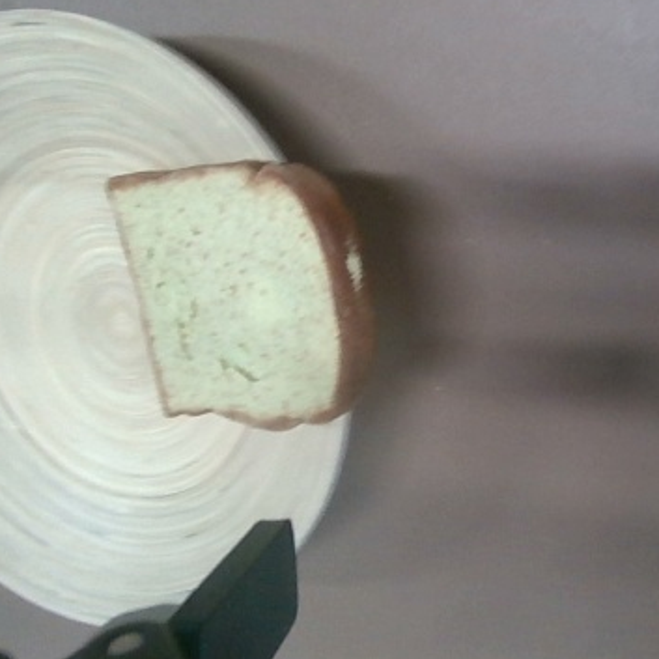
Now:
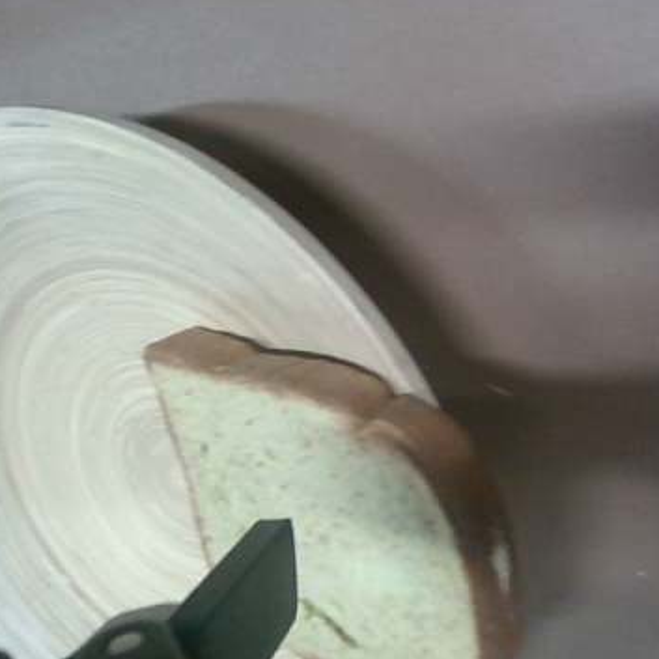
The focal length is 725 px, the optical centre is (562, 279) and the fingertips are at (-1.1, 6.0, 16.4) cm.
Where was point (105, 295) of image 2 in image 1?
[71, 170]
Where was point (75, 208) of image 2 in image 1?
[54, 95]
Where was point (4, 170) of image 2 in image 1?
[3, 65]
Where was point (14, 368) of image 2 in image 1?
out of view
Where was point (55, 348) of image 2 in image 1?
[26, 219]
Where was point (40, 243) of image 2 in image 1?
[23, 128]
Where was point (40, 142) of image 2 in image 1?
[34, 39]
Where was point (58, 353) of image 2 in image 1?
[28, 224]
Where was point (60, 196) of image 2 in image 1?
[44, 85]
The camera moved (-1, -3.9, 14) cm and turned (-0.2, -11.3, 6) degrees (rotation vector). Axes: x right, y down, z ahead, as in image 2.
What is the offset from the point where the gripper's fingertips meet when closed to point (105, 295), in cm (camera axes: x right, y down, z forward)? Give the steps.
Match in image 1: (71, 170)
Lens distortion: small
Corrected for the turn = (71, 170) rotated by (0.2, 11.3, -6) degrees = (249, 218)
Disparity in x = 249 − 105 = 144 px
Pixels from centre = 249 − 562 = -313 px
Depth = (focal length × move right − pixels from centre × move ahead) ÷ disparity = (725 × (-1) − (-313) × 14) ÷ 144 = (-725 − (-4382)) ÷ 144 = 3657 ÷ 144 = 25.4 cm
Right of the camera ≈ -16.2 cm
Down from the camera ≈ 0.6 cm
From the fingertips = (right, down, depth) − fingertips = (-16.2, 0.6, 25.4) − (-1.1, 6.0, 16.4) = (-15.1, -5.4, 9.0) cm
Would closing now pinch that exact spot? no
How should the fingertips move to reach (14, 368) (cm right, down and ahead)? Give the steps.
Match in image 1: out of view, so can't triangulate
Depth by eye ≈ 28.3 cm
Right of the camera ≈ -21.7 cm
Down from the camera ≈ 3.5 cm
From the fingertips = (right, down, depth) − fingertips = (-21.7, 3.5, 28.3) − (-1.1, 6.0, 16.4) = (-20.6, -2.5, 11.9) cm
Would closing now pinch that exact spot? no
